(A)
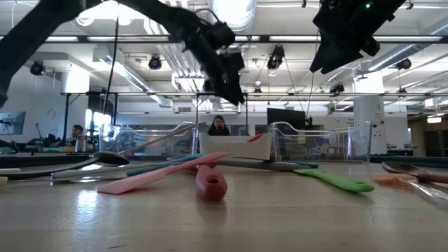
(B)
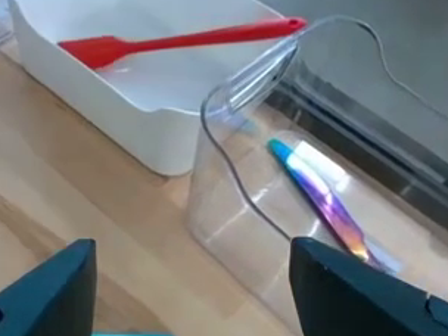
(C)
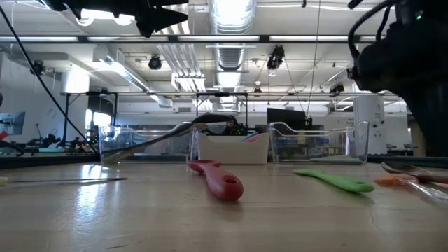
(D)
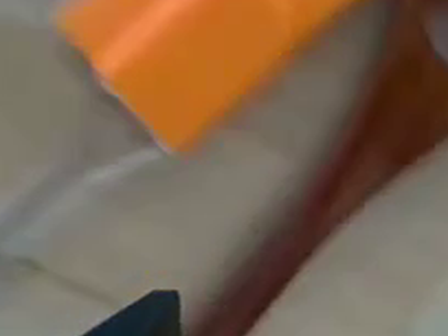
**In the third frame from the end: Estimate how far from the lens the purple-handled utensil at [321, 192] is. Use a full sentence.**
The purple-handled utensil at [321, 192] lies at roughly 38.4 centimeters from the camera.

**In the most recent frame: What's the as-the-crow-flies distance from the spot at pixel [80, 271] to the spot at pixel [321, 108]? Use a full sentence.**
A straight line from the spot at pixel [80, 271] to the spot at pixel [321, 108] would be 5.9 centimeters long.

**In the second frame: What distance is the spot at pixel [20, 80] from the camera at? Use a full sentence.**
The spot at pixel [20, 80] has a depth from the camera of 37.8 centimeters.

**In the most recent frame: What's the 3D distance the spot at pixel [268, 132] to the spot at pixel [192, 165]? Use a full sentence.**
The Euclidean distance from the spot at pixel [268, 132] to the spot at pixel [192, 165] measures 1.6 centimeters.

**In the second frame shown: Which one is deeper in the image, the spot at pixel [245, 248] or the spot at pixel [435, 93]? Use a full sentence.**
Ranking the spot at pixel [435, 93] and the spot at pixel [245, 248] by depth, the farther comes out as the spot at pixel [435, 93].

